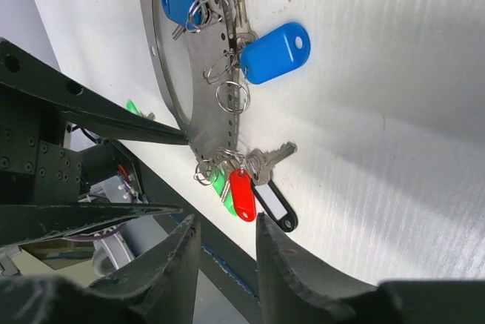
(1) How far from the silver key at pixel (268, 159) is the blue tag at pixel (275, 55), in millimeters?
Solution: Best guess: 70mm.
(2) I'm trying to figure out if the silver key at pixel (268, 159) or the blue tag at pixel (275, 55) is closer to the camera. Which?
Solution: The nearer one is the blue tag.
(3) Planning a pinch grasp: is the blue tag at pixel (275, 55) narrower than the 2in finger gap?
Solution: yes
